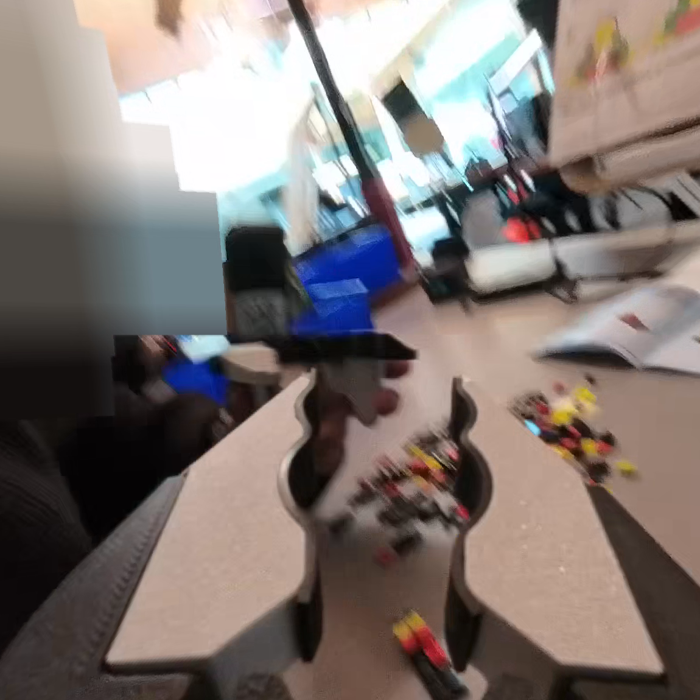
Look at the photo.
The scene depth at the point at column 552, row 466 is 9.1 cm.
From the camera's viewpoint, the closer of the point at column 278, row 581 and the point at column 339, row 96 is the point at column 278, row 581.
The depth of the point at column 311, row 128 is 144.5 cm.
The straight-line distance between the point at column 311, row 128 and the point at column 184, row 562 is 150.2 cm.
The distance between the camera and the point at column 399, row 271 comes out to 106.8 cm.
